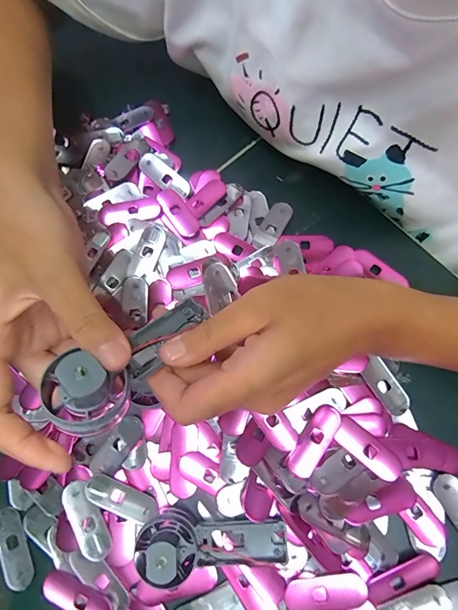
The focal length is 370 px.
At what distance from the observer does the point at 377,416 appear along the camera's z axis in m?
0.251

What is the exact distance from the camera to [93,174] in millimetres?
312

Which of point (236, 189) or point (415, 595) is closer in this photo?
point (415, 595)

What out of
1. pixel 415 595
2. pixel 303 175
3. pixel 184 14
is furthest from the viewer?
pixel 303 175

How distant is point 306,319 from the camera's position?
0.583ft

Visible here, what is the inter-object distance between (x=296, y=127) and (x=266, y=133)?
31 millimetres

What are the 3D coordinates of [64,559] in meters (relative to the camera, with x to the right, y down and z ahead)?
(-0.107, 0.165, 0.239)

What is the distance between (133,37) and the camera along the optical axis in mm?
309

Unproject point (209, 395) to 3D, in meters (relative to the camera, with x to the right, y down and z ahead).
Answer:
(-0.009, 0.042, 0.170)

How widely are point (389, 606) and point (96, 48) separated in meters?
0.471

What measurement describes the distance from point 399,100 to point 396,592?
0.299 meters

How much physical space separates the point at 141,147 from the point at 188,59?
0.084 m

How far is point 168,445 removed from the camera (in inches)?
9.90

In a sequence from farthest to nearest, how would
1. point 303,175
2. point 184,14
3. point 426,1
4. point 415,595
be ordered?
point 303,175 > point 184,14 > point 415,595 > point 426,1

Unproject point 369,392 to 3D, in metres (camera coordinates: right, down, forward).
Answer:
(0.099, 0.062, 0.259)

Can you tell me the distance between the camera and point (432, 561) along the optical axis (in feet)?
0.764

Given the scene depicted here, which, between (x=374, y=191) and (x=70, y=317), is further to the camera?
(x=374, y=191)

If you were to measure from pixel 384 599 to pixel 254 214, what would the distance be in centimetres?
27.9

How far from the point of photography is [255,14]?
217 millimetres

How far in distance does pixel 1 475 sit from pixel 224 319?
0.201m

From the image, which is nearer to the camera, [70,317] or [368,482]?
[70,317]

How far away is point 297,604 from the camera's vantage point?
0.228 meters

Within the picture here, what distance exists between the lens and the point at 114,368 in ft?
0.557
